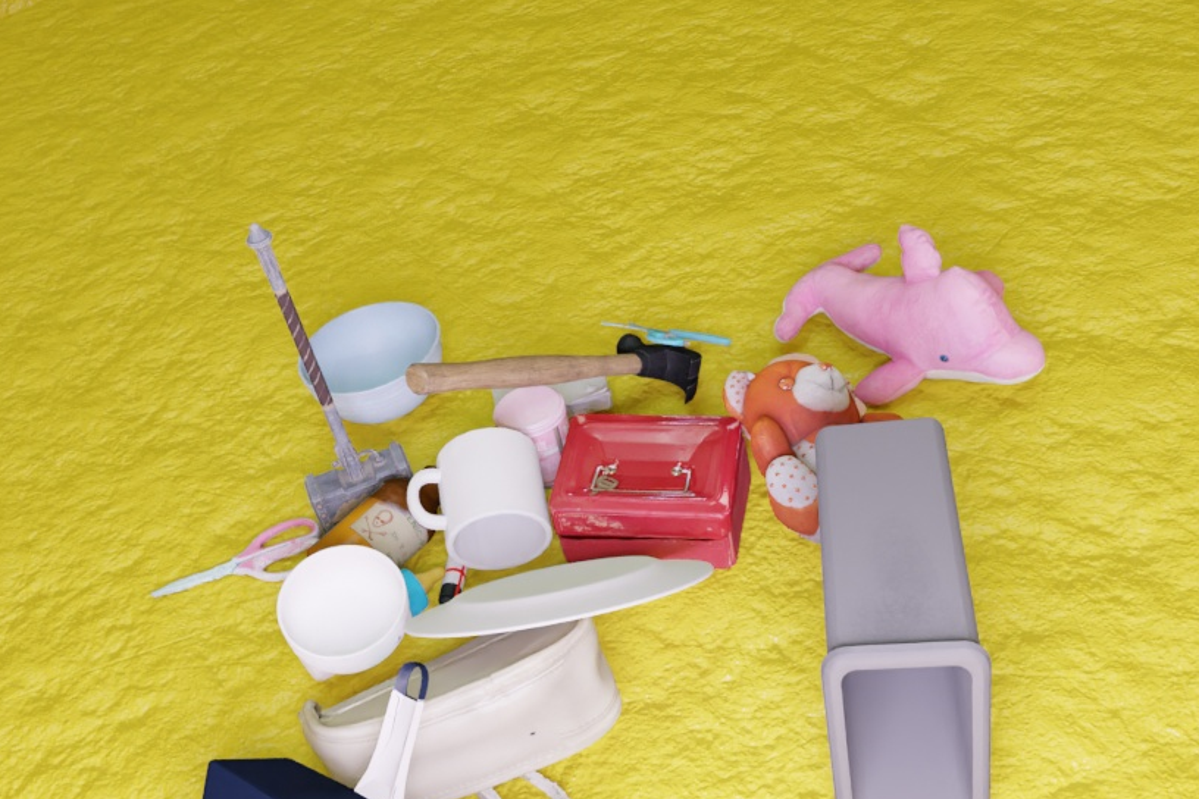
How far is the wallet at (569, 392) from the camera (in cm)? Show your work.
Opposite edges: (494, 405), (611, 392)
Actual size across the line of sight ≈ 11.5 cm
Apparent size = √((611 − 494)² + (405 − 392)²) = 118 px
Focal length ≈ 1350 px
Distance from the camera = focal length × actual size ÷ apparent size = 1350 × 11.5 ÷ 118 = 131.6 cm
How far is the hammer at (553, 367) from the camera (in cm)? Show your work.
Opposite edges: (411, 365), (698, 375)
Actual size across the line of sight ≈ 26.2 cm
Apparent size = √((698 − 411)² + (375 − 365)²) = 287 px
Distance from the camera = focal length × actual size ÷ apparent size = 1350 × 26.2 ÷ 287 = 123.2 cm
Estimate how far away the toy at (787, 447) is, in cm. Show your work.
Opposite edges: (788, 354), (817, 541)
Actual size across the line of sight ≈ 15.7 cm
Apparent size = √((817 − 788)² + (541 − 354)²) = 189 px
Distance from the camera = focal length × actual size ÷ apparent size = 1350 × 15.7 ÷ 189 = 112.1 cm
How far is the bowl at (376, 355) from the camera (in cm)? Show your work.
Opposite edges: (311, 346), (441, 346)
Actual size across the line of sight ≈ 13.3 cm
Apparent size = 441 − 311 = 130 px
Distance from the camera = focal length × actual size ÷ apparent size = 1350 × 13.3 ÷ 130 = 138.1 cm
